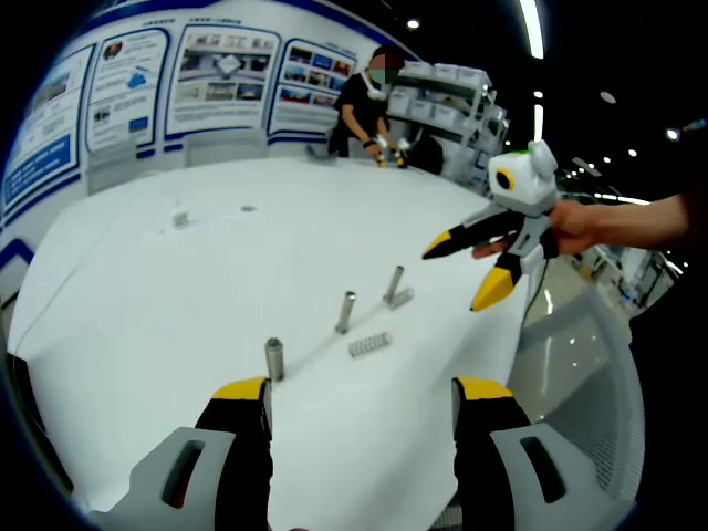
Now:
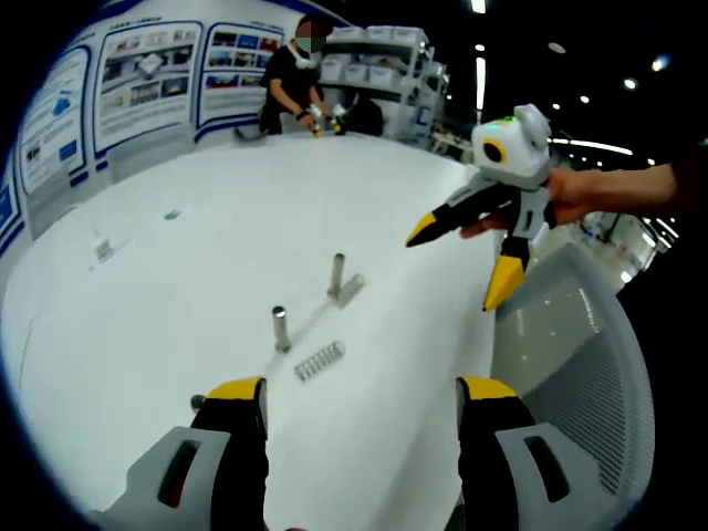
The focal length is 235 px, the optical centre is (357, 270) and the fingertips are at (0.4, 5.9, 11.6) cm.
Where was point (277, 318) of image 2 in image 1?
[348, 299]
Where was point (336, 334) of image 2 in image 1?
[386, 328]
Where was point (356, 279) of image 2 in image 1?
[408, 292]
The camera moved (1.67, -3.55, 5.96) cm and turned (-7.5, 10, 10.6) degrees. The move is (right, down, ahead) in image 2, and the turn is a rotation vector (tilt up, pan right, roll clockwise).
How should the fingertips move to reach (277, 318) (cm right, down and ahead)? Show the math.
Match in image 1: (348, 299)
Lens distortion: small
Corrected for the turn = (348, 299) rotated by (7.5, -10, -10.6) degrees = (309, 273)
Parallax in y = 273 - 318 = -45 px
Pixels from centre = 273 - 270 = 3 px
Depth = (focal length · move down - pixels from centre · move ahead) / parallax = (235 · (-3.55) - 3 · 5.96) / (-45) = (-834.25 - 17.88) / (-45) = -852.13 / (-45) = 18.9 cm
Right of the camera ≈ -6.9 cm
Down from the camera ≈ 4.0 cm
Offset = (right, down, depth) - fingertips = (-6.9, 4.0, 18.9) - (0.4, 5.9, 11.6) = (-7.3, -1.9, 7.3) cm
Is that point where the fingertips would close? no
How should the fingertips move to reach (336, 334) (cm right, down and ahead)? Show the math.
Match in image 1: (386, 328)
Lens distortion: small
Corrected for the turn = (386, 328) rotated by (7.5, -10, -10.6) degrees = (352, 294)
Parallax in y = 294 - 334 = -40 px
Pixels from centre = 294 - 270 = 24 px
Depth = (focal length · move down - pixels from centre · move ahead) / parallax = (235 · (-3.55) - 24 · 5.96) / (-40) = (-834.25 - 143.04) / (-40) = -977.29 / (-40) = 24.4 cm
Right of the camera ≈ -2.2 cm
Down from the camera ≈ 6.8 cm
Offset = (right, down, depth) - fingertips = (-2.2, 6.8, 24.4) - (0.4, 5.9, 11.6) = (-2.6, 0.9, 12.8) cm
Is that point where the fingertips would close? no
